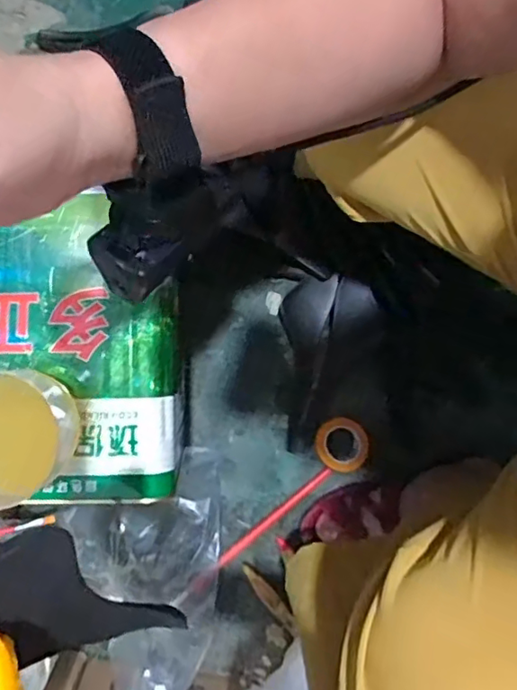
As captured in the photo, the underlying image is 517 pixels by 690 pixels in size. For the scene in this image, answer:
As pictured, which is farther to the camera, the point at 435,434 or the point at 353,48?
the point at 435,434

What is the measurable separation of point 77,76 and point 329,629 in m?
0.479

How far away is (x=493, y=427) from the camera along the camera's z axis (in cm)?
71.9

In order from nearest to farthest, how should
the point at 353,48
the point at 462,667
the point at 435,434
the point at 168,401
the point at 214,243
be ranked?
the point at 353,48, the point at 462,667, the point at 168,401, the point at 214,243, the point at 435,434

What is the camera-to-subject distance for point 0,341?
45.2 cm

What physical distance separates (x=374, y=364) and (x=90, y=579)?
1.326 feet

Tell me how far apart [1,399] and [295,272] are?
1.281 feet

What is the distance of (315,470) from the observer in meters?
0.724

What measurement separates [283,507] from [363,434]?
131 mm

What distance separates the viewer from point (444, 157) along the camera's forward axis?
1.141 feet

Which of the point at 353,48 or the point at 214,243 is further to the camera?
the point at 214,243

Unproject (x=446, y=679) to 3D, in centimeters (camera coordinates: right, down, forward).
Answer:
(9.1, 16.2, 34.6)

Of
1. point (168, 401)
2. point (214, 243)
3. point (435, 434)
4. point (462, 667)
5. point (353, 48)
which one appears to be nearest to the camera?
point (353, 48)

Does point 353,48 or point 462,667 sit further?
point 462,667

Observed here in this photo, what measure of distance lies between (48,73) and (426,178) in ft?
0.900

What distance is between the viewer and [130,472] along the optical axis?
472 millimetres

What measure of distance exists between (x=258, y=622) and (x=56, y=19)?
32.28 inches

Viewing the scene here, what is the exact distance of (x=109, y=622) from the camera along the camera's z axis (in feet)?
1.004

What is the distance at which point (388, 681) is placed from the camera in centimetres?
35.7

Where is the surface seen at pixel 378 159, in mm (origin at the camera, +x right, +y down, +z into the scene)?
(78, -130, 364)

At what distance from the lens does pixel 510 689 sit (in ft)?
1.109

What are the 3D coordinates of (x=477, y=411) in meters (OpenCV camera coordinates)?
(0.248, 0.059, 0.722)

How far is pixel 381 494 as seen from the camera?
28.36 inches
